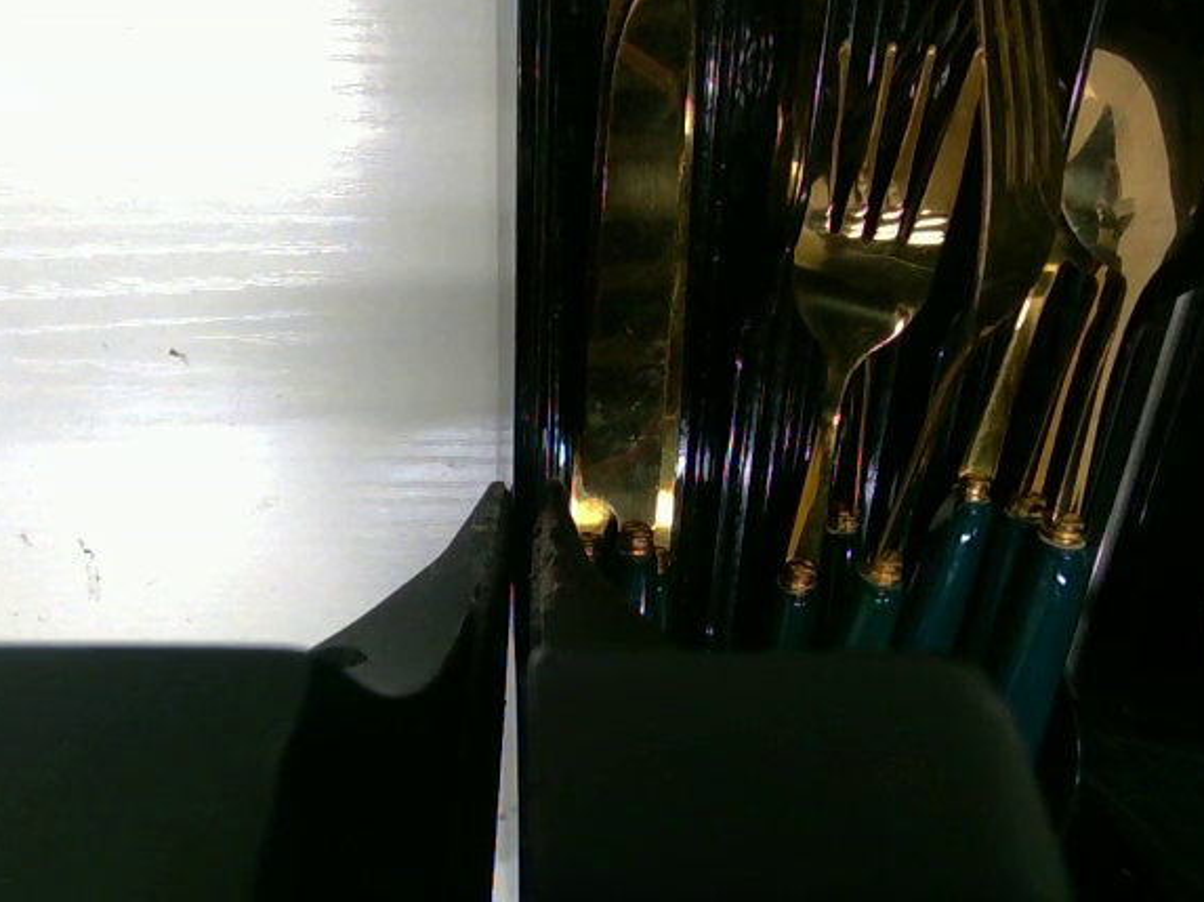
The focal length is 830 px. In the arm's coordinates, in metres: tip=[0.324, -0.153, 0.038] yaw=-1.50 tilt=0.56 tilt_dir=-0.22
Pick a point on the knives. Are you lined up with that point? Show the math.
Knives: at (641, 251)
Going straight down, the gripper lands at: (512, 455)
Offset right in the image ~ 0.023 m
Offset up in the image ~ 0.041 m
Image right, in the arm's axes = (cos(yaw), sin(yaw)) = (cos(-1.50), sin(-1.50)) = (0.071, -0.997)
Image up, in the arm's axes = (-sin(yaw), cos(yaw)) = (0.997, 0.071)
Move = offset right * image right + offset up * image up = 0.023 * (0.071, -0.997) + 0.041 * (0.997, 0.071) = (0.043, -0.020) m
Target = tip + move = (0.324, -0.153) + (0.043, -0.020) = (0.367, -0.173) m
Length of the move = sqrt(0.043**2 + (-0.020)**2) = 0.047 m
Lined up (within 0.02 m)? 0.047 >= 0.02, so no
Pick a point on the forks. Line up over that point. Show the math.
Forks: at (896, 232)
Going straight down, the gripper lands at: (512, 455)
Offset right in the image ~ 0.066 m
Offset up in the image ~ 0.045 m
Image right, in the arm's axes = (cos(yaw), sin(yaw)) = (cos(-1.50), sin(-1.50)) = (0.071, -0.997)
Image up, in the arm's axes = (-sin(yaw), cos(yaw)) = (0.997, 0.071)
Move = offset right * image right + offset up * image up = 0.066 * (0.071, -0.997) + 0.045 * (0.997, 0.071) = (0.050, -0.063) m
Target = tip + move = (0.324, -0.153) + (0.050, -0.063) = (0.374, -0.216) m
Length of the move = sqrt(0.050**2 + (-0.063)**2) = 0.080 m
Lined up before moving (within 0.02 m)? 0.080 >= 0.02, so no
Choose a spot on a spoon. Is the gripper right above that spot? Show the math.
Spoon: at (1131, 154)
Going straight down, the gripper lands at: (512, 455)
Offset right in the image ~ 0.106 m
Offset up in the image ~ 0.059 m
Image right, in the arm's axes = (cos(yaw), sin(yaw)) = (cos(-1.50), sin(-1.50)) = (0.071, -0.997)
Image up, in the arm's axes = (-sin(yaw), cos(yaw)) = (0.997, 0.071)
Move = offset right * image right + offset up * image up = 0.106 * (0.071, -0.997) + 0.059 * (0.997, 0.071) = (0.066, -0.101) m
Target = tip + move = (0.324, -0.153) + (0.066, -0.101) = (0.390, -0.254) m
Length of the move = sqrt(0.066**2 + (-0.101)**2) = 0.121 m
Lined up (within 0.02 m)? 0.121 >= 0.02, so no
